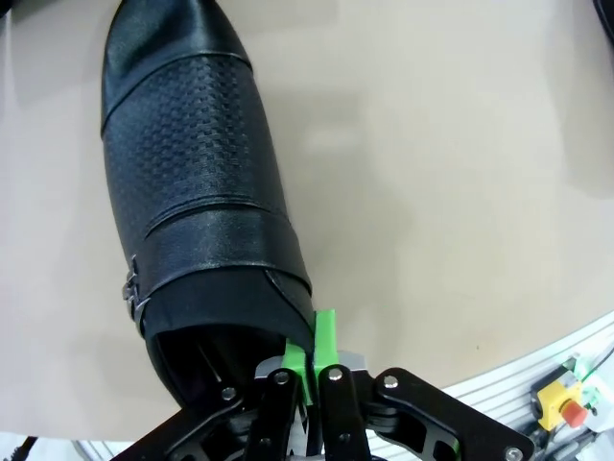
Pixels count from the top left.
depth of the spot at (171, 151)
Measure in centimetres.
12.6 cm
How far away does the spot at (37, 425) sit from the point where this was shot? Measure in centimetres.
23.0 cm
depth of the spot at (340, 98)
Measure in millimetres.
187 mm
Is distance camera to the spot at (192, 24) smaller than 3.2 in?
No
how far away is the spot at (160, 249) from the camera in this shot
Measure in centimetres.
11.6 cm
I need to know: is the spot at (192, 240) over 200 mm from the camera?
No
